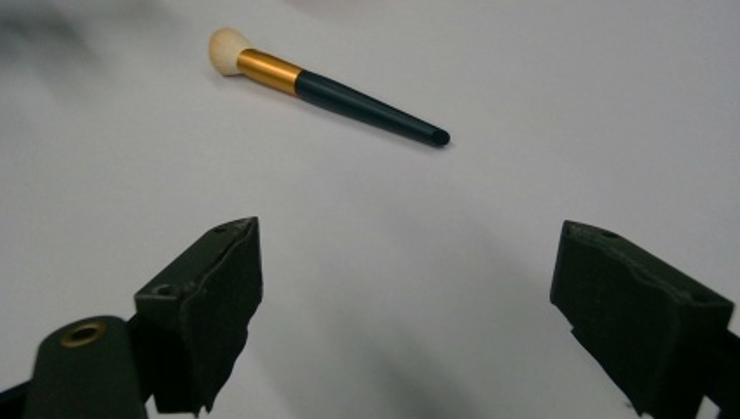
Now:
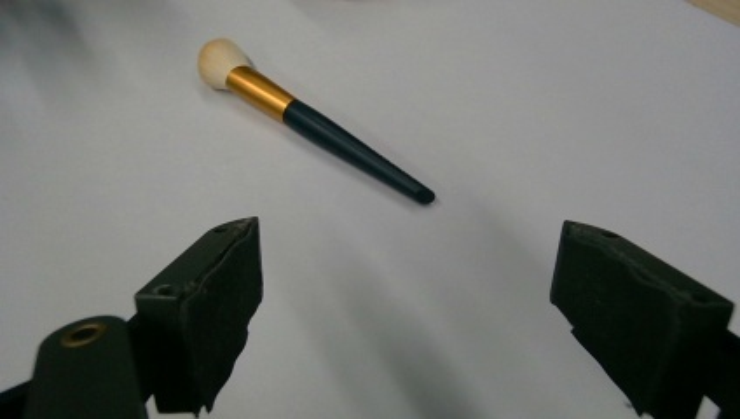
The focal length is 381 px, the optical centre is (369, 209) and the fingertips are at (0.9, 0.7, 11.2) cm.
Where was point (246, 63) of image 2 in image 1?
[253, 47]
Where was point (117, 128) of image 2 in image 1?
[129, 115]
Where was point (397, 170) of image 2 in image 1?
[408, 116]
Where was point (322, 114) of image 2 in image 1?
[331, 79]
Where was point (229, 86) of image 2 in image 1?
[240, 67]
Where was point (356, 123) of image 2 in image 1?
[365, 86]
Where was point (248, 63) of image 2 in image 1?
[255, 47]
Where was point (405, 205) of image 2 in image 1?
[420, 150]
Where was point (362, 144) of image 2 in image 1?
[372, 99]
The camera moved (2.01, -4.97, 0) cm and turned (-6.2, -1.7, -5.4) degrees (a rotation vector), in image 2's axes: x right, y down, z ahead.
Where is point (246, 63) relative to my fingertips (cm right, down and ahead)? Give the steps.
In image 1: (253, 47)
Lens distortion: small
With the camera's turn undone = (253, 47) rotated by (6.2, 1.7, 5.4) degrees = (278, -13)
Parallax in y = -13 - 63 = -76 px
Pixels from centre = -13 - 209 = -222 px
Depth = (focal length * move down - pixels from centre * move ahead) / parallax = (381 * (-4.97) - (-222) * 0) / (-76) = (-1893.57 - 0) / (-76) = -1893.57 / (-76) = 24.9 cm
Right of the camera = (x - centre x) * depth / focal length = (246 - 369) * 24.9 / 381 = -8.0 cm
Down from the camera = (y - centre y) * depth / focal length = (63 - 209) * 24.9 / 381 = -9.5 cm
Offset = (right, down, depth) - fingertips = (-8.0, -9.5, 24.9) - (0.9, 0.7, 11.2) = (-8.9, -10.2, 13.7) cm
Would closing now pinch that exact spot? no
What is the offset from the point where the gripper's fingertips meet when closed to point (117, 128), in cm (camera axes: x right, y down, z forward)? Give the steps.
In image 1: (129, 115)
Lens distortion: small
With the camera's turn undone = (129, 115) rotated by (6.2, 1.7, 5.4) degrees = (148, 50)
Parallax in y = 50 - 128 = -78 px
Pixels from centre = 50 - 209 = -159 px
Depth = (focal length * move down - pixels from centre * move ahead) / parallax = (381 * (-4.97) - (-159) * 0) / (-78) = (-1893.57 - 0) / (-78) = -1893.57 / (-78) = 24.3 cm
Right of the camera ~ -16.3 cm
Down from the camera ~ -5.2 cm
Offset = (right, down, depth) - fingertips = (-16.3, -5.2, 24.3) - (0.9, 0.7, 11.2) = (-17.2, -5.9, 13.1) cm
Would closing now pinch that exact spot? no
